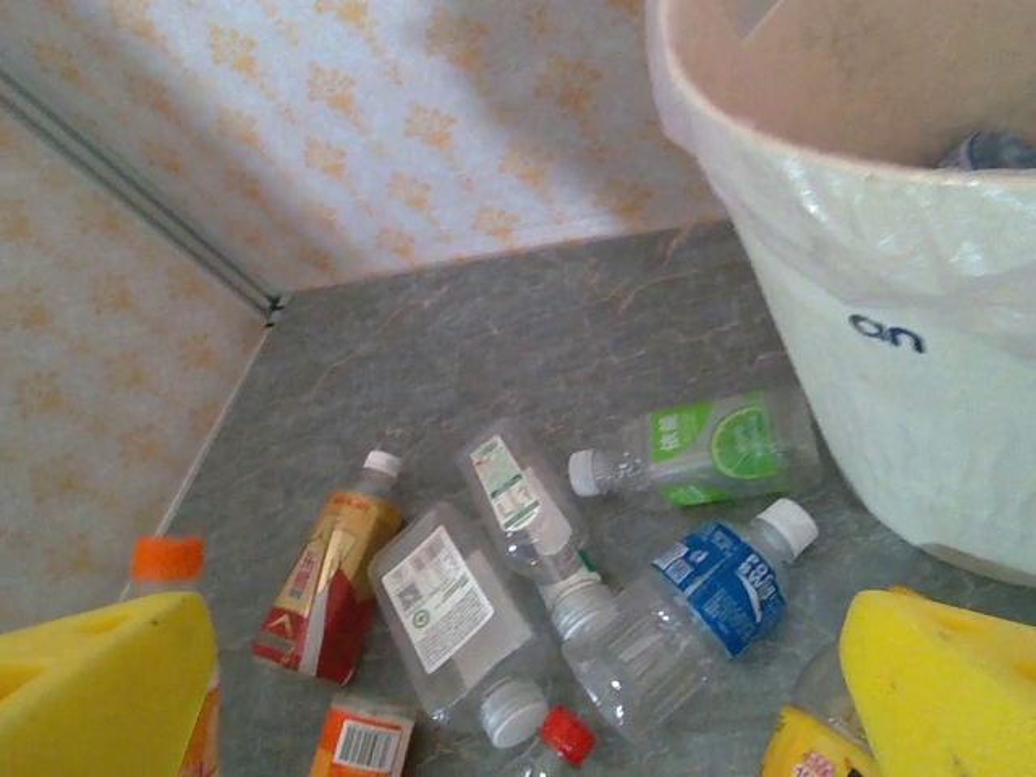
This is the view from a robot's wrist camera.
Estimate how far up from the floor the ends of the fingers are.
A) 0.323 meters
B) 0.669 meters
A
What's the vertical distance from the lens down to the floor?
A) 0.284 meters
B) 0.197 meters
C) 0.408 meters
C
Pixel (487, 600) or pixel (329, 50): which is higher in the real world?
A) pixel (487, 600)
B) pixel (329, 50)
B
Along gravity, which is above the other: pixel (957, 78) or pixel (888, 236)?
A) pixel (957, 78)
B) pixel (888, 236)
B
